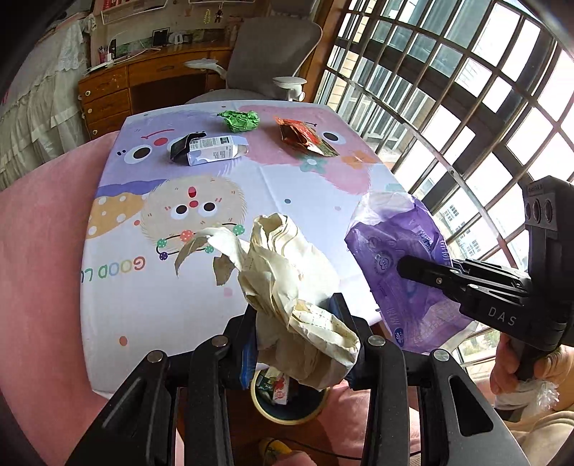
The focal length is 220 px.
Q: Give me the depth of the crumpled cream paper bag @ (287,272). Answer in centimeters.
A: 8.9
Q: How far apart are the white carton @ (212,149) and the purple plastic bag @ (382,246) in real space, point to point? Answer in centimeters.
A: 33.0
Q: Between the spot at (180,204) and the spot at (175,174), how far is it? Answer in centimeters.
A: 7.5
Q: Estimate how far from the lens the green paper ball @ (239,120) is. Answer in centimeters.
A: 41.5
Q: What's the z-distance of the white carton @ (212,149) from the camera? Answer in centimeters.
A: 34.5
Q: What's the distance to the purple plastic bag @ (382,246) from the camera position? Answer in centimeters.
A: 15.9
